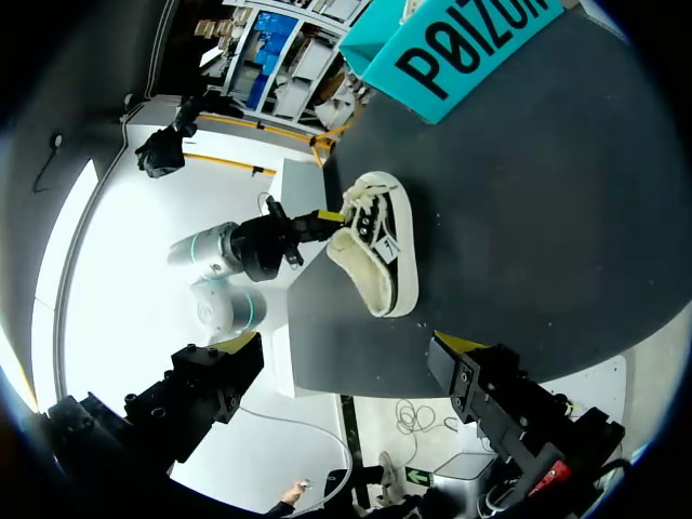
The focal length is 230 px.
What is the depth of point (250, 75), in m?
2.119
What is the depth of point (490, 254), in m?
0.233
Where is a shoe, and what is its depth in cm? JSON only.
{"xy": [373, 249], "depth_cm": 30.4}
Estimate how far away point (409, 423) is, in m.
1.101
